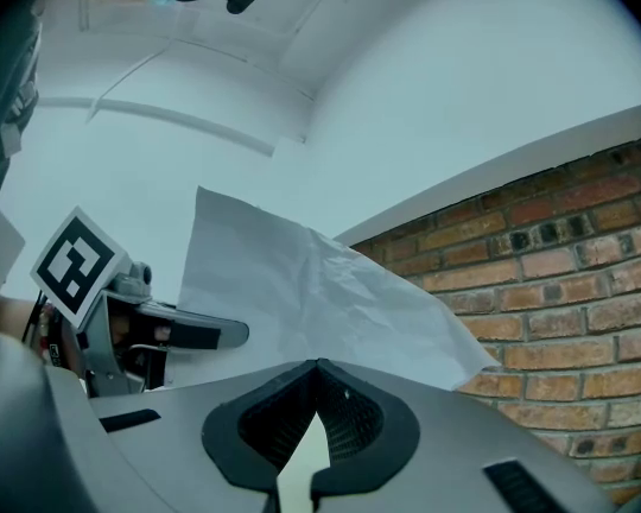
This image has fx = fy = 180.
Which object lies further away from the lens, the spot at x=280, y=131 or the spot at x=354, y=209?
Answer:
The spot at x=280, y=131
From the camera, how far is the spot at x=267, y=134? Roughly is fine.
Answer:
101 cm
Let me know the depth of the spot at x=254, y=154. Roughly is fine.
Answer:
100 cm
